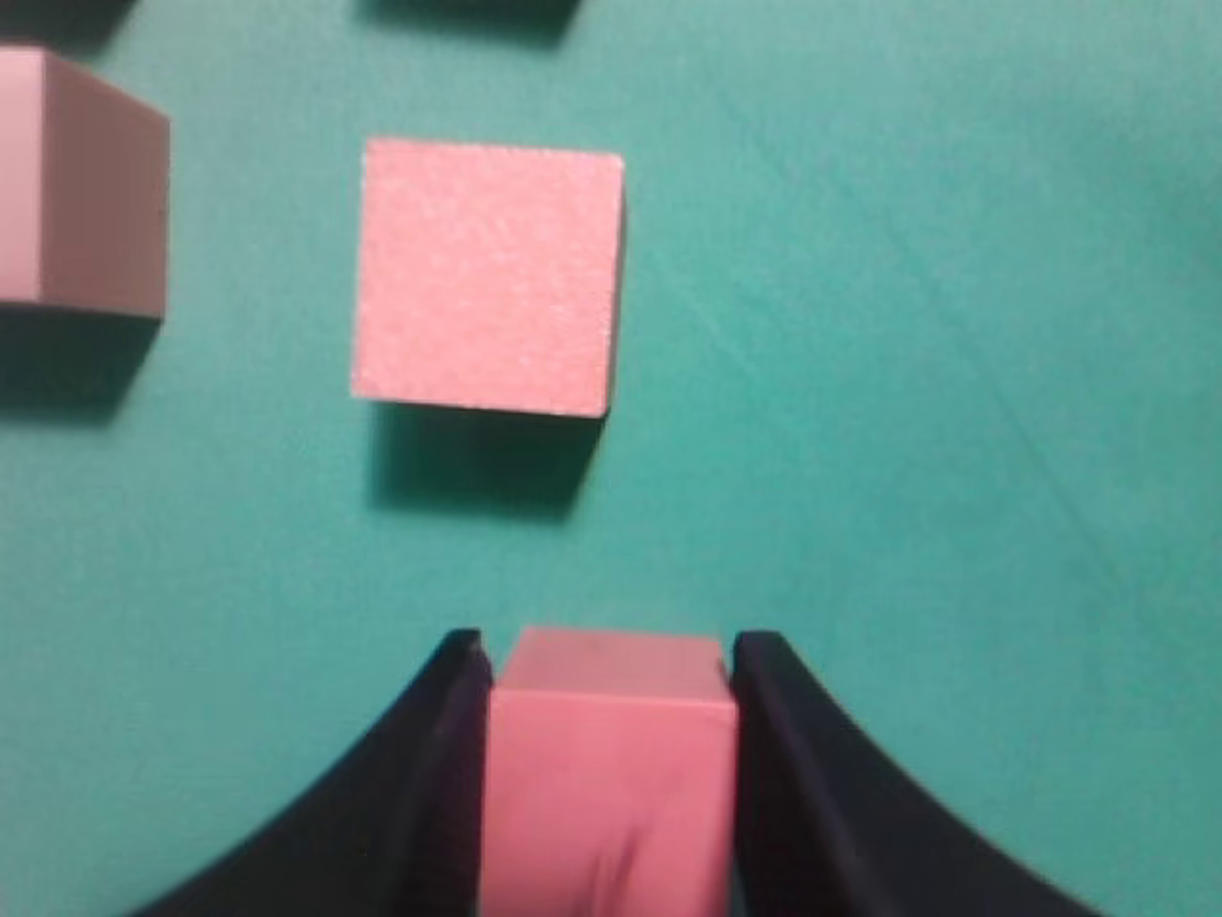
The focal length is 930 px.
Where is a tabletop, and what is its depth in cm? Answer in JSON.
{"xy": [917, 383], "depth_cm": 14.1}
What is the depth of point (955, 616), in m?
0.142
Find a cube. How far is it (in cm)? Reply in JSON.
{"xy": [608, 784], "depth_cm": 10.1}
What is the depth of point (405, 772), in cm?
8.4
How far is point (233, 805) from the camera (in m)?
0.144
